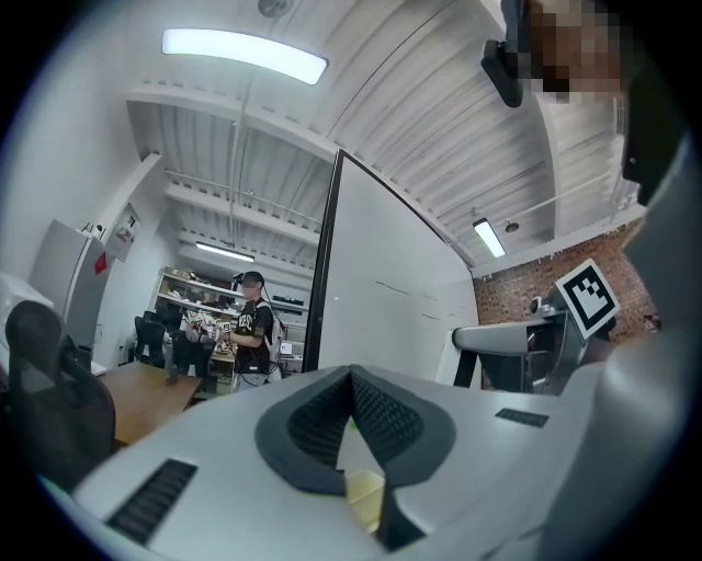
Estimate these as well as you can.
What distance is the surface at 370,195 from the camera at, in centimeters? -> ~46 centimeters.
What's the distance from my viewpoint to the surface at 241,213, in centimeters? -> ~231 centimeters.
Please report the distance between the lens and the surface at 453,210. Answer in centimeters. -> ~230 centimeters.
